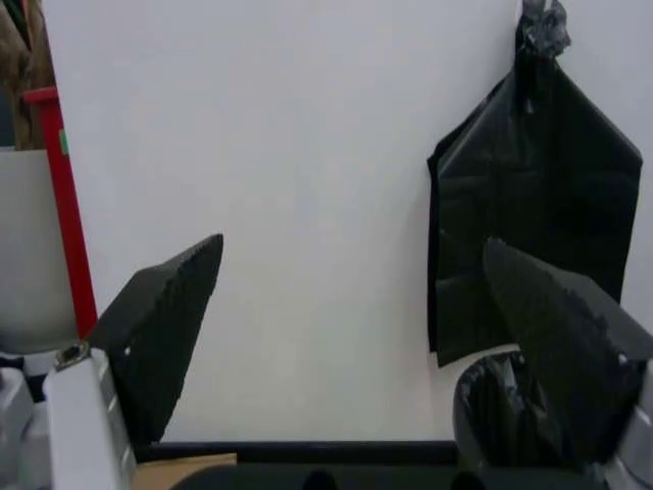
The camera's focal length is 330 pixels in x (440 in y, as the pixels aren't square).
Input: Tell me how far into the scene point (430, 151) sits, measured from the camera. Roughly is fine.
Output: 54 cm
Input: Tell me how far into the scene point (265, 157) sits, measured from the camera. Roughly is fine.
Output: 55 cm
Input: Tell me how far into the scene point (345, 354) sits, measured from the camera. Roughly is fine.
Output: 62 cm
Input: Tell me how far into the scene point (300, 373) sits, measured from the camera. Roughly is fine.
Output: 63 cm
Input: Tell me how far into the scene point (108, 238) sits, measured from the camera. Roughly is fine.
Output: 59 cm
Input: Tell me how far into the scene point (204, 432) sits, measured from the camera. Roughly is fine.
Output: 66 cm
